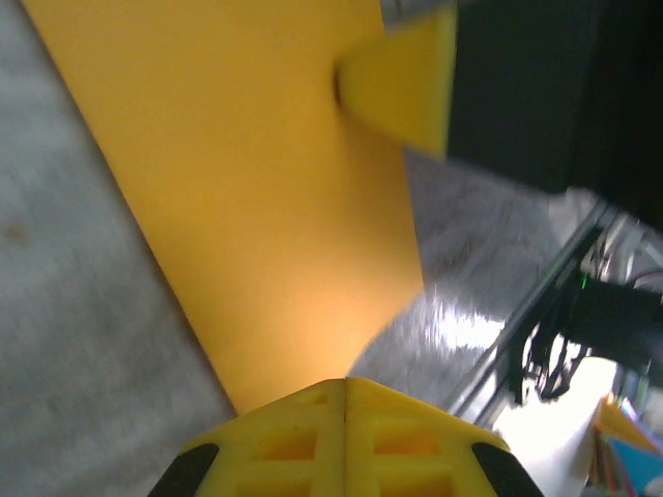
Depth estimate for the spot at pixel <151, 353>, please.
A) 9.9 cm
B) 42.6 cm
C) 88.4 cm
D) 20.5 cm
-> A)
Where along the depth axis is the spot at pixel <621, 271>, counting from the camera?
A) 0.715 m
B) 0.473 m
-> B)
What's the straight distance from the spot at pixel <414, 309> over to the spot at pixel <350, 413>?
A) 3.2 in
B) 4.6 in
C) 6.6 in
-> B)
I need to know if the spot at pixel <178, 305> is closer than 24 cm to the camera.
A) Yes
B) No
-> A)
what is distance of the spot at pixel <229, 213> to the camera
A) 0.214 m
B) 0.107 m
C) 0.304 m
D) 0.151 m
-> B)
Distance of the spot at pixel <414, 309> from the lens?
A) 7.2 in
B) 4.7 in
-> A)
